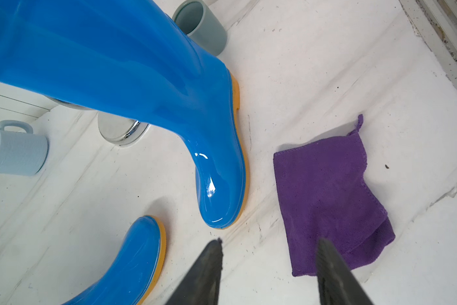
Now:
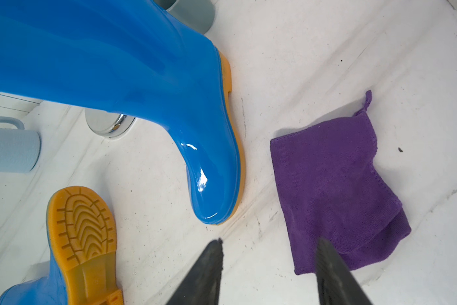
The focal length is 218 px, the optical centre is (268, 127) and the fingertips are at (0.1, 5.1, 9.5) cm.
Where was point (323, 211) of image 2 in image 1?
[320, 218]
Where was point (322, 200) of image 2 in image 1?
[319, 208]
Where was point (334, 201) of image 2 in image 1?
[329, 209]
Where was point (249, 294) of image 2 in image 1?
[248, 296]
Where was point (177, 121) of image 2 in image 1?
[193, 133]
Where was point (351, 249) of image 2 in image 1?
[343, 252]
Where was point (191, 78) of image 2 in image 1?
[207, 96]
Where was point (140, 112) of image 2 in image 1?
[164, 123]
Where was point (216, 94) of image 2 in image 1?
[226, 110]
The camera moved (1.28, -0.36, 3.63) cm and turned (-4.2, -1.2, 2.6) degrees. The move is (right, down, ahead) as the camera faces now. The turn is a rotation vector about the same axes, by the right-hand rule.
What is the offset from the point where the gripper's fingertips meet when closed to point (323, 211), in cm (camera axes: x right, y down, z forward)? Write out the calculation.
Match in image 1: (320, 218)
Lens distortion: small, but non-square pixels can throw off triangulation
Estimated depth ≈ 22.6 cm
Right of the camera ≈ 5.7 cm
Down from the camera ≈ 8.1 cm
Offset = (right, down, depth) - fingertips = (5.7, 8.1, 22.6) - (0.1, 5.1, 9.5) = (5.6, 3.0, 13.1) cm
Between the fingers? no
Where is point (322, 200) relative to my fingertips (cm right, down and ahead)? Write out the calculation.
Match in image 1: (319, 208)
Lens distortion: small, but non-square pixels can throw off triangulation
Estimated depth ≈ 22.3 cm
Right of the camera ≈ 5.6 cm
Down from the camera ≈ 7.0 cm
Offset = (right, down, depth) - fingertips = (5.6, 7.0, 22.3) - (0.1, 5.1, 9.5) = (5.5, 1.9, 12.8) cm
Between the fingers? no
